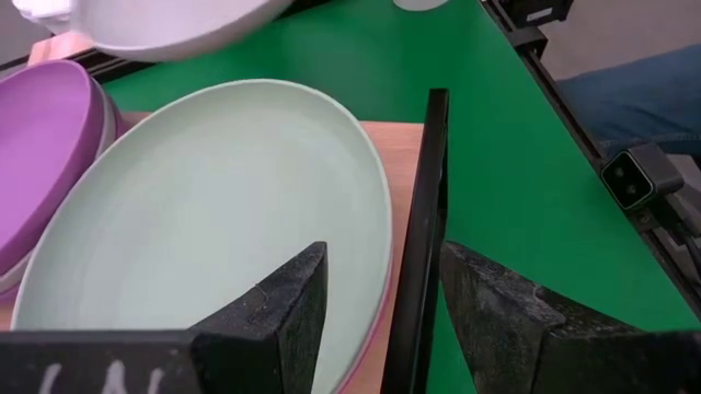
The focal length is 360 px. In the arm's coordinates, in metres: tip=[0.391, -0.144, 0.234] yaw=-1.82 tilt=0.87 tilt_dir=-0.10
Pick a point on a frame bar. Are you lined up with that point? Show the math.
Frame bar: pixel (422, 220)
Spot straight below the gripper: (399, 303)
Error right in the picture ≈ 0.013 m
Error up in the picture ≈ 0.038 m
Picture right, in the arm's axes = (cos(yaw), sin(yaw)) = (cos(-1.82), sin(-1.82)) = (-0.247, -0.969)
Picture up, in the arm's axes = (-sin(yaw), cos(yaw)) = (0.969, -0.247)
Move = error right × picture right + error up × picture up = 0.013 × (-0.247, -0.969) + 0.038 × (0.969, -0.247) = (0.034, -0.022) m
New position = tip + move = (0.391, -0.144) + (0.034, -0.022) = (0.425, -0.166) m
Distance to move = √(0.034² + (-0.022)²) = 0.040 m
Lined up (within 0.02 m)? 0.040 ≥ 0.02, so no
